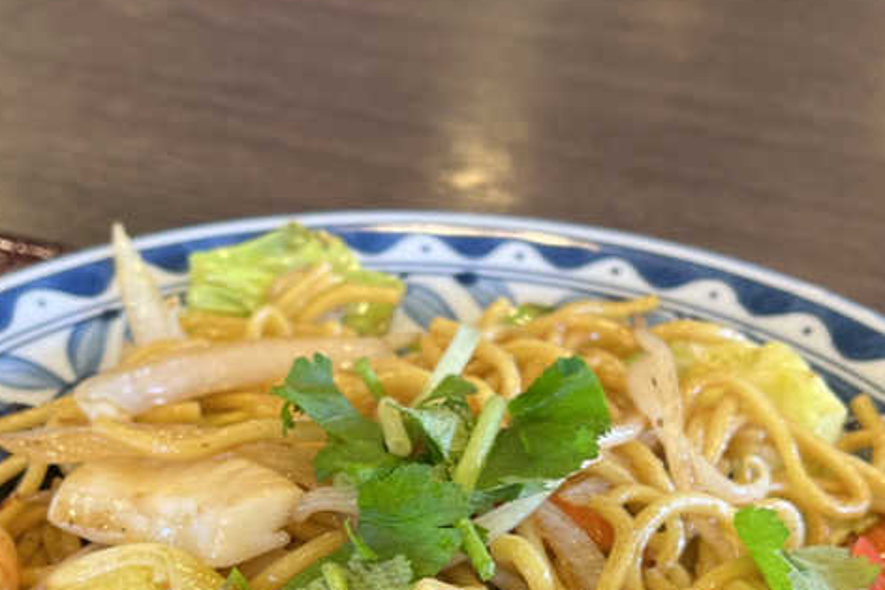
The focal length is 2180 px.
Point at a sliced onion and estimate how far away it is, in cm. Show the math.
Position in the image: (215, 369)
Opposite edges: (76, 395), (388, 339)
Size in the image = sqrt((388 - 76)^2 + (395 - 339)^2) = 317 px
Actual size ≈ 5.8 cm
Distance from the camera = focal length * actual size / size in the image = 2180 * 5.8 / 317 = 39.9 cm
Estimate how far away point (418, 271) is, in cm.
45.8
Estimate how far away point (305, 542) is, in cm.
37.0
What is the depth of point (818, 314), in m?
0.43
